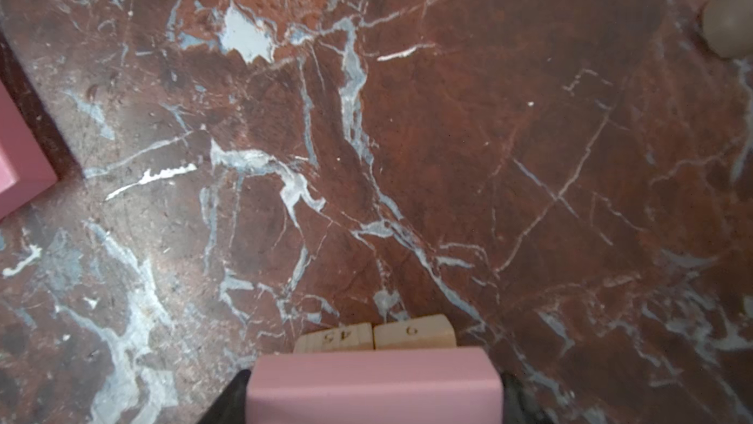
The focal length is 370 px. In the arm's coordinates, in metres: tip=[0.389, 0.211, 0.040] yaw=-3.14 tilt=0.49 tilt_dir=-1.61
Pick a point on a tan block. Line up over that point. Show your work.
Tan block: pixel (428, 332)
Going straight down, the gripper lands at: (364, 356)
Gap right in the picture ≈ 0.020 m
Gap up in the picture ≈ 0.006 m
Picture right, in the arm's axes = (cos(yaw), sin(yaw)) = (cos(-3.14), sin(-3.14)) = (-1.000, -0.002)
Picture up, in the arm's axes = (-sin(yaw), cos(yaw)) = (0.002, -1.000)
Move = gap right * picture right + gap up * picture up = 0.020 * (-1.000, -0.002) + 0.006 * (0.002, -1.000) = (-0.020, -0.006) m
Goal = tip + move = (0.389, 0.211) + (-0.020, -0.006) = (0.369, 0.205) m
Distance to move = sqrt((-0.020)^2 + (-0.006)^2) = 0.021 m
Lined up to begin with (within 0.02 m)? 0.021 >= 0.02, so no
